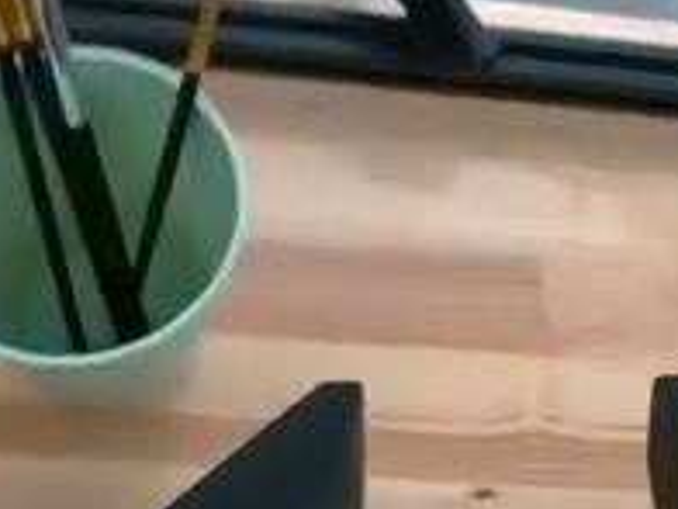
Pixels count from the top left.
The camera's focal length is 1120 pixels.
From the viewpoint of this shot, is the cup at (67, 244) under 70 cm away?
yes
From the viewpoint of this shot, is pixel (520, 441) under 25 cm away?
no
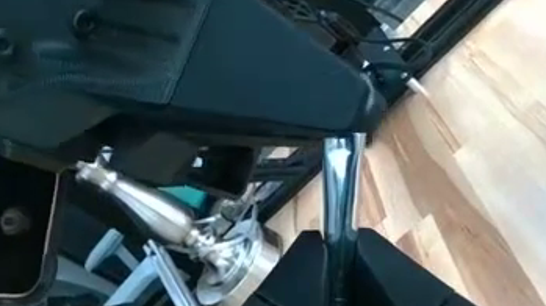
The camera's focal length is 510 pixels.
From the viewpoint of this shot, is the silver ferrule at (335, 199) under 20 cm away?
yes
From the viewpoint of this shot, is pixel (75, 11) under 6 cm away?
no
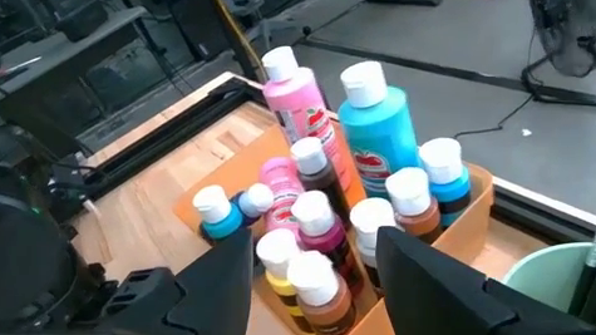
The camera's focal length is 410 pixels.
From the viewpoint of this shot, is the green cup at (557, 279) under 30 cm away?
yes
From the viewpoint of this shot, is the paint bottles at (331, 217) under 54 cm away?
yes
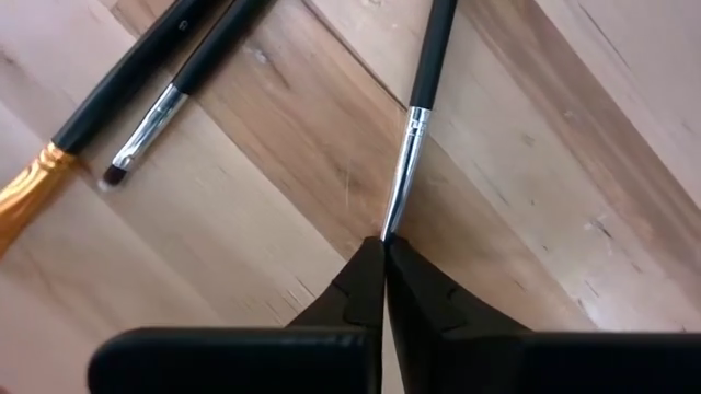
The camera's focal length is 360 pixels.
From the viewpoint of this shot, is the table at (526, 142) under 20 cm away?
yes
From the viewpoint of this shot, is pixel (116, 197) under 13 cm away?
yes
